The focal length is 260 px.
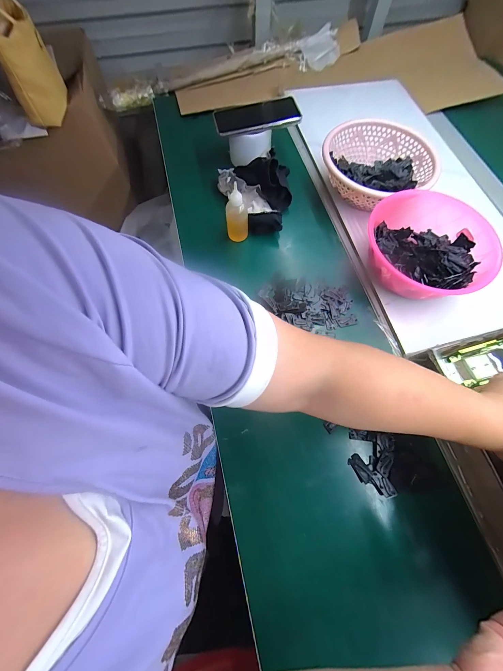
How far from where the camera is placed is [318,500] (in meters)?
0.338

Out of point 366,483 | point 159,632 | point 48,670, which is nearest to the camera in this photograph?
point 48,670

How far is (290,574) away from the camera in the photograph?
31.2 cm

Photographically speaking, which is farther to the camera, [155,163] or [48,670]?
[155,163]

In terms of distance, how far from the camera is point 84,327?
0.436 feet

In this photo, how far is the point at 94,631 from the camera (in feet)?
0.558

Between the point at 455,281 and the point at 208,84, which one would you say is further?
the point at 208,84

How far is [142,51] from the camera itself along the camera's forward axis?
2.546ft

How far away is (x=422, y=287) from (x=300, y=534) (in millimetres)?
371

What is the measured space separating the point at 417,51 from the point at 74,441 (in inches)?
42.35

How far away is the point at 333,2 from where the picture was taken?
755 mm

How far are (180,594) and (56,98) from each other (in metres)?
0.831

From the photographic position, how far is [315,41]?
25.99 inches

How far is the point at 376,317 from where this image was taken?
1.430 feet

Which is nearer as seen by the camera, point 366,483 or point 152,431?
point 152,431

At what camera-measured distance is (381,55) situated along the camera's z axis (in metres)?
0.674

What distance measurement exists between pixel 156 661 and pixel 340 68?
1.116m

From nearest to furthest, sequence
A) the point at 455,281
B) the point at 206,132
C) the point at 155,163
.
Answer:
the point at 455,281
the point at 206,132
the point at 155,163

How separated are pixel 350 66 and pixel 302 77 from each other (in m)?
0.133

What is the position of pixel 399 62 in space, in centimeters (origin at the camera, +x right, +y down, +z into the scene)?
(39.0, -71.7, 68.0)

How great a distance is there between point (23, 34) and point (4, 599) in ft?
2.648

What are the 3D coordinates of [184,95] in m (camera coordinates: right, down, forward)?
(-0.181, -0.643, 0.693)

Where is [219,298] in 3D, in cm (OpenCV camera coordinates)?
(-2.4, -2.9, 19.9)
